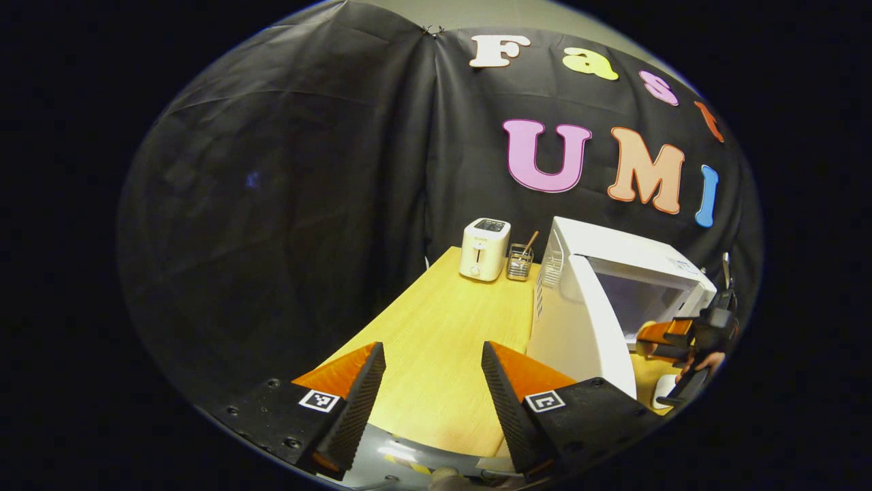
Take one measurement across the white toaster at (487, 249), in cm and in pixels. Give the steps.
Physical size ≈ 12.9 cm
Edges: (461, 245), (504, 253)
Size in the image = √((504 - 461)² + (253 - 245)²) = 44 px
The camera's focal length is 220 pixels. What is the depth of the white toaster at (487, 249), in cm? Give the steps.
Distance = focal length · physical size / size in the image = 220 · 12.9 / 44 = 64.5 cm
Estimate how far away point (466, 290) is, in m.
0.595
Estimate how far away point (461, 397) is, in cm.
27.6
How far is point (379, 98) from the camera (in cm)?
52.3
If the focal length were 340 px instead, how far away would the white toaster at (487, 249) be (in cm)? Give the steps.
Distance = focal length · physical size / size in the image = 340 · 12.9 / 44 = 99.7 cm
